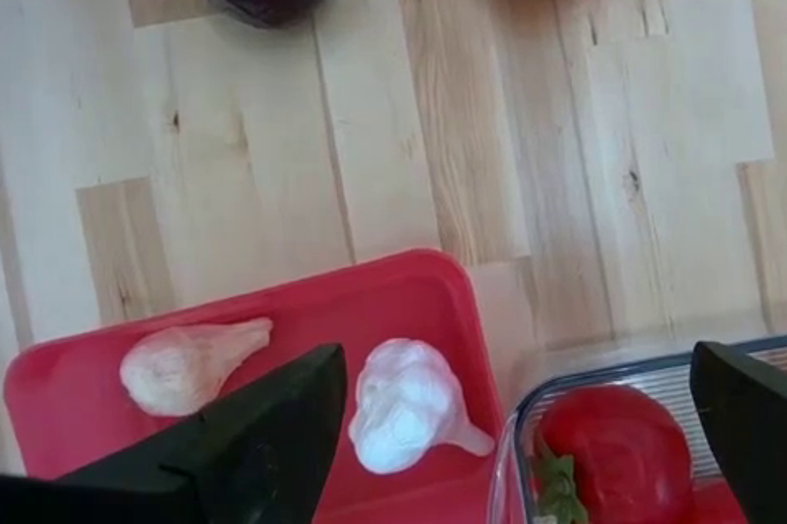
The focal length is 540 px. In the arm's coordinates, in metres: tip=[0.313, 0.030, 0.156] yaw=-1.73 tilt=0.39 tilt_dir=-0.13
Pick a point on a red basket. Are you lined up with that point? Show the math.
Red basket: pixel (71, 413)
Going straight down, the gripper lands at: (495, 325)
Error right in the picture ≈ -0.178 m
Error up in the picture ≈ -0.034 m
Picture right, in the arm's axes = (cos(yaw), sin(yaw)) = (cos(-1.73), sin(-1.73)) = (-0.159, -0.987)
Picture up, in the arm's axes = (-sin(yaw), cos(yaw)) = (0.987, -0.159)
Move = error right * picture right + error up * picture up = -0.178 * (-0.159, -0.987) + (-0.034) * (0.987, -0.159) = (-0.005, 0.181) m
New position = tip + move = (0.313, 0.030) + (-0.005, 0.181) = (0.308, 0.211) m
Distance to move = sqrt((-0.005)^2 + 0.181^2) = 0.181 m
Lined up (within 0.02 m)? 0.181 >= 0.02, so no
